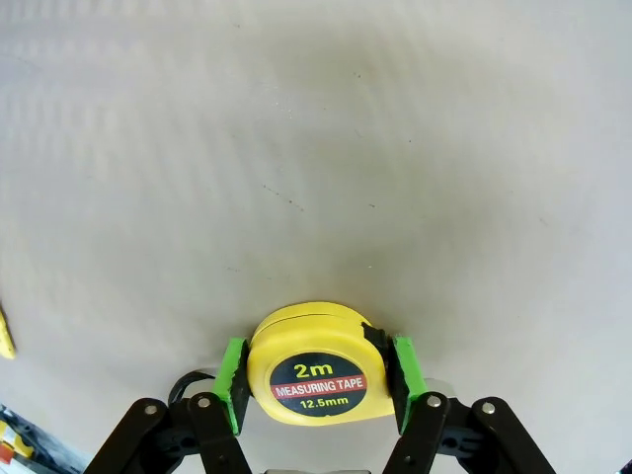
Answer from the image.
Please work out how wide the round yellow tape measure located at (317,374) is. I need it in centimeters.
4.8cm

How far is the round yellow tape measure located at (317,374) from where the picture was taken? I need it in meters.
0.120m

